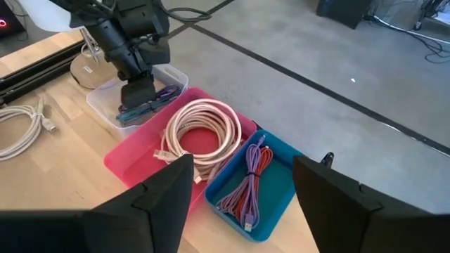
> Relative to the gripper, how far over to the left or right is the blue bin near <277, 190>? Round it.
Right by 4 inches.
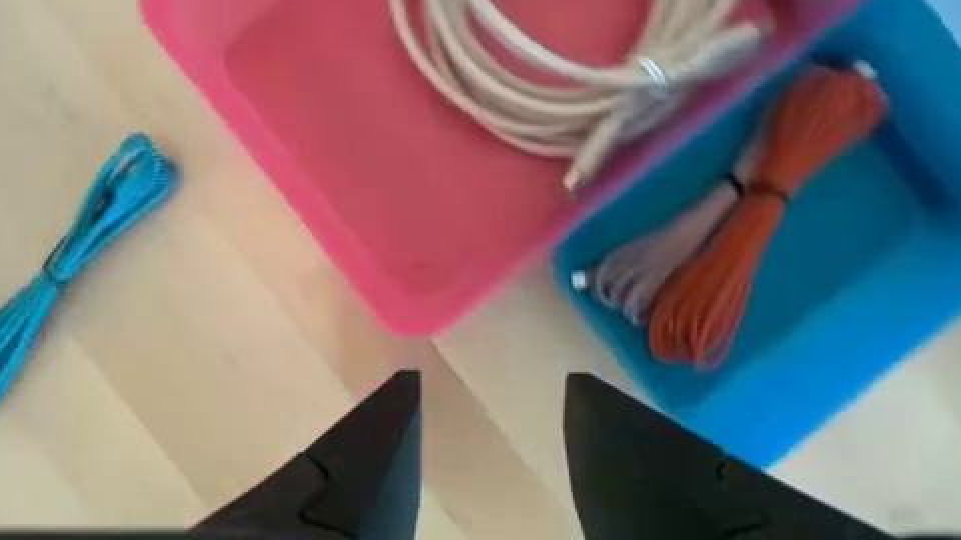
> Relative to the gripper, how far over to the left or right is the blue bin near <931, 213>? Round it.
Right by 9 inches.
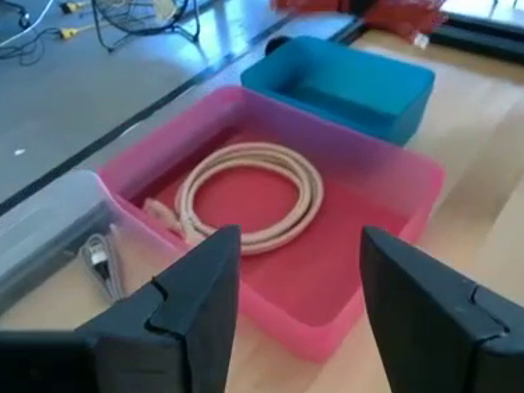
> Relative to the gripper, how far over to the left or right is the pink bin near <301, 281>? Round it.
Right by 1 inch.
